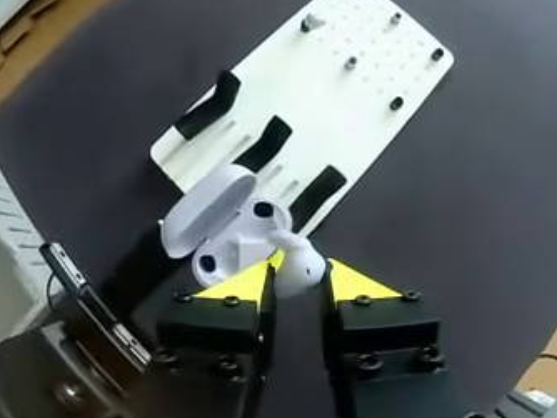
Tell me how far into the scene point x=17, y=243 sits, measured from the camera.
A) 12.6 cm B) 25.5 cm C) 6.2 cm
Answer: B)
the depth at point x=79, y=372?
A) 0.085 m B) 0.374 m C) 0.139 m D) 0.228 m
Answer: C)
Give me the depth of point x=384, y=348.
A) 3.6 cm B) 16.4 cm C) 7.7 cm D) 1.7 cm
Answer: C)
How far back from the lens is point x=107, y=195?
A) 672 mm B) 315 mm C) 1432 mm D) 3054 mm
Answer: B)
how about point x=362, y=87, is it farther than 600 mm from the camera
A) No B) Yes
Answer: A)
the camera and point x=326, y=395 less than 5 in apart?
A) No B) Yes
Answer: A)
